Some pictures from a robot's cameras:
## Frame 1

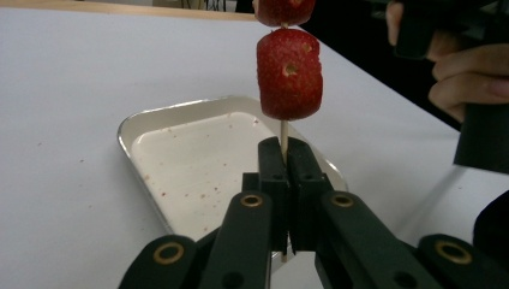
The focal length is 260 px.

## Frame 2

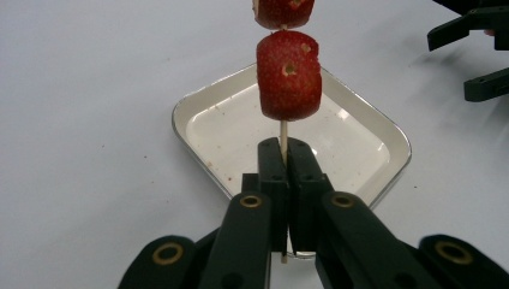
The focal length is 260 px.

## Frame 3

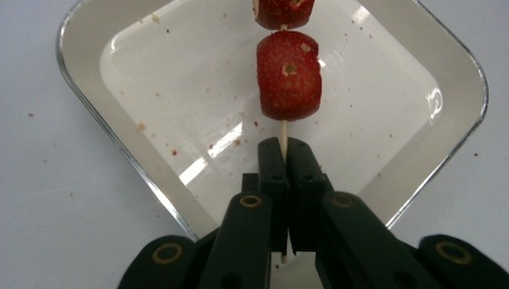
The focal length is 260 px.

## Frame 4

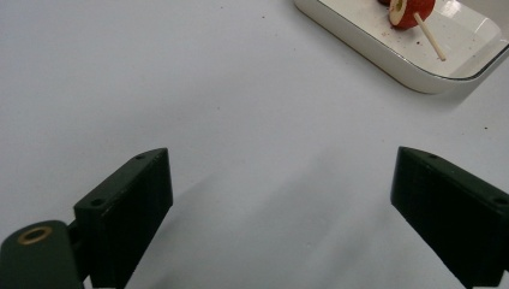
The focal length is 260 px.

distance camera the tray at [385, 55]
The tray at [385, 55] is at a depth of 16.1 cm.
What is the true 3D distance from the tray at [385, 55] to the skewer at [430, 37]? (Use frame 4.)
In the real scene, the tray at [385, 55] and the skewer at [430, 37] are separated by 5.9 cm, point to point.
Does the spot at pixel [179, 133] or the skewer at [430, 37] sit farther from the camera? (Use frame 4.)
Between the skewer at [430, 37] and the spot at pixel [179, 133], the one that lies farther from the camera is the skewer at [430, 37].
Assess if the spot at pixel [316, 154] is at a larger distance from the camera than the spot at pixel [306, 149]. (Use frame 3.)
yes
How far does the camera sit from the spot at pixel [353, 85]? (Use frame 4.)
The distance between the lens and the spot at pixel [353, 85] is 16.4 cm.
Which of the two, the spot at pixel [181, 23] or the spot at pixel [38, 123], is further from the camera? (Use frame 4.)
When the spot at pixel [181, 23] and the spot at pixel [38, 123] are compared by camera distance, the farther is the spot at pixel [181, 23].
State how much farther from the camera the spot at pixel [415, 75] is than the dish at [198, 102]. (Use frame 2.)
Relative to the dish at [198, 102], the spot at pixel [415, 75] is further back by 8.4 cm.
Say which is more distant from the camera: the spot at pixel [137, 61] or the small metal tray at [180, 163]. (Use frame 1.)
Between the spot at pixel [137, 61] and the small metal tray at [180, 163], the greater distance from the camera belongs to the spot at pixel [137, 61].
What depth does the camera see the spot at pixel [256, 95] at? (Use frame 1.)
Seen from the camera, the spot at pixel [256, 95] lies at a depth of 32.2 cm.
